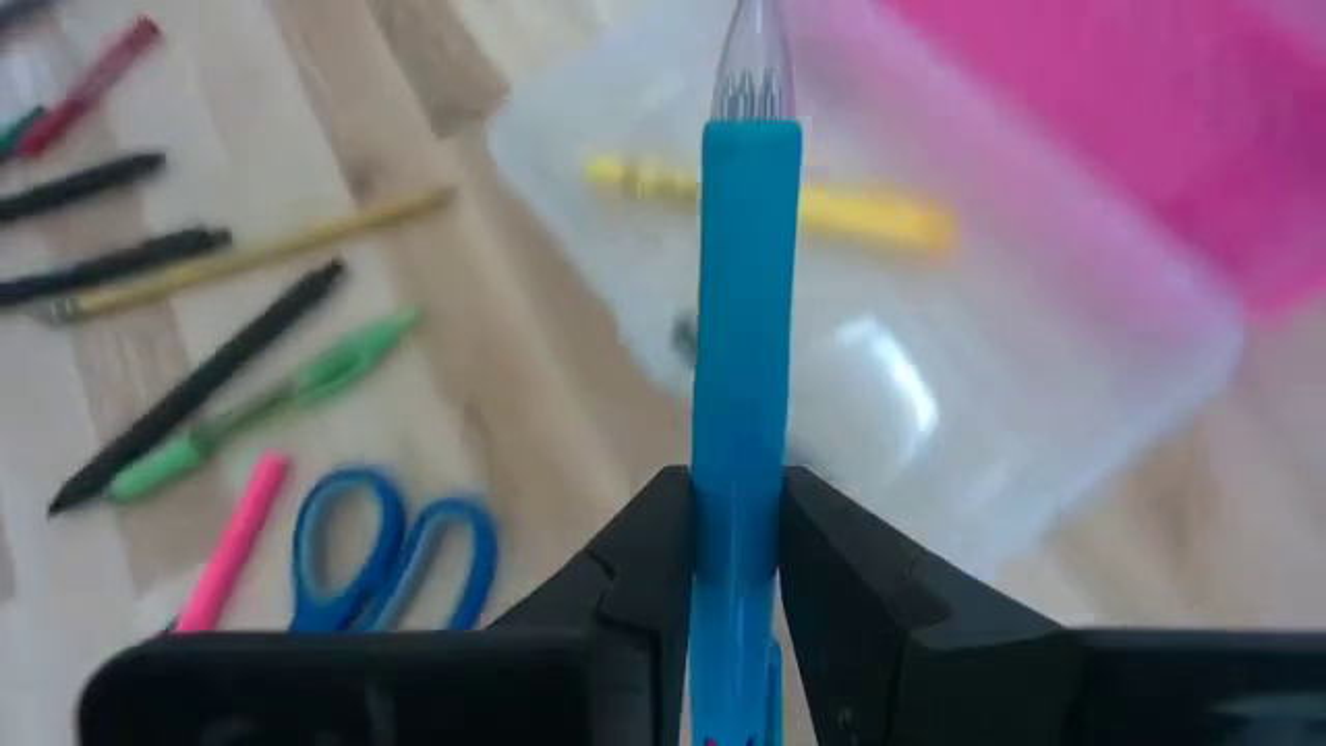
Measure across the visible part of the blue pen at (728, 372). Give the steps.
Actual size ≈ 1.3 cm
Edges: (695, 371), (790, 374)
Size in the image = √((790 - 695)² + (374 - 371)²) = 95 px
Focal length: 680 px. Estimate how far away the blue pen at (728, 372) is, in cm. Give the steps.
Depth = focal length × actual size / size in the image = 680 × 1.3 / 95 = 9.3 cm
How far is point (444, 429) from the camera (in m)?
0.25
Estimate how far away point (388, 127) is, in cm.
29.1
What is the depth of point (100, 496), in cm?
25.9
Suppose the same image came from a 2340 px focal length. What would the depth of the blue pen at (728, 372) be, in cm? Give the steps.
Depth = focal length × actual size / size in the image = 2340 × 1.3 / 95 = 32.0 cm
